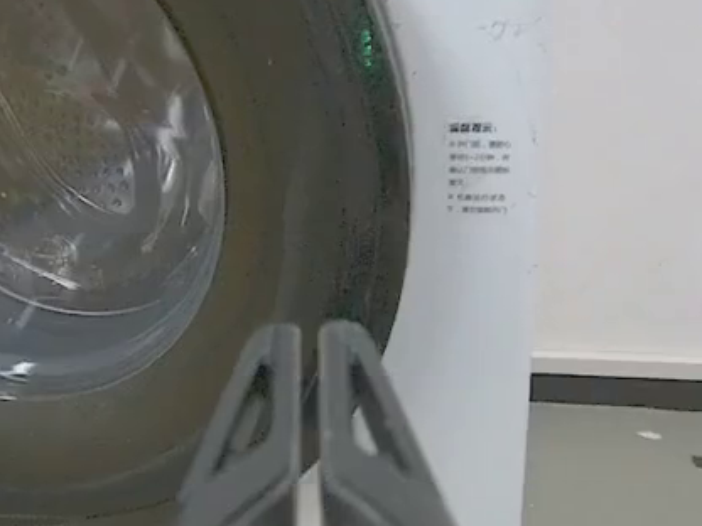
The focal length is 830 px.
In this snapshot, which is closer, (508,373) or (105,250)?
(508,373)

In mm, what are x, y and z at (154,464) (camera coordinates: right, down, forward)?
(-119, 122, 485)

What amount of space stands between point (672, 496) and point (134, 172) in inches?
26.53

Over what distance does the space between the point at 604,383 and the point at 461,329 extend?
62.0cm

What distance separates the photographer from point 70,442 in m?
0.502

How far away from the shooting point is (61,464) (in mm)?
503

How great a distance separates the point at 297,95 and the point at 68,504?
0.307m

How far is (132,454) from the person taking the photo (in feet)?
1.608

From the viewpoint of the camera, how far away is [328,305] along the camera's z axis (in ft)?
1.334

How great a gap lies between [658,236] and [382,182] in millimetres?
636

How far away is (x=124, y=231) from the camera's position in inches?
20.08

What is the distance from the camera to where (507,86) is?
0.386 m

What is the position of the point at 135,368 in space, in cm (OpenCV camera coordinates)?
(-13.4, 6.6, 50.3)

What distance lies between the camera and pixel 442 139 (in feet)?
1.314

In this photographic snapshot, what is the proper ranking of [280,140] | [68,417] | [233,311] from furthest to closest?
[68,417]
[233,311]
[280,140]

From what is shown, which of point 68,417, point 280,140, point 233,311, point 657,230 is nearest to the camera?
point 280,140

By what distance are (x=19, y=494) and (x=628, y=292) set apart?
0.696 m

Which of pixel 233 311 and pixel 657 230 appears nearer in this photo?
pixel 233 311

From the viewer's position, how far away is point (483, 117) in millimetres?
393

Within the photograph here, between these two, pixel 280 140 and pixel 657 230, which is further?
pixel 657 230

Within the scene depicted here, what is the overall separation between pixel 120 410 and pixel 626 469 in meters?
0.629

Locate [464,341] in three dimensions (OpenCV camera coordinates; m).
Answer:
(0.060, 0.043, 0.443)

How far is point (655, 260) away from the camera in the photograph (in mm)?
932
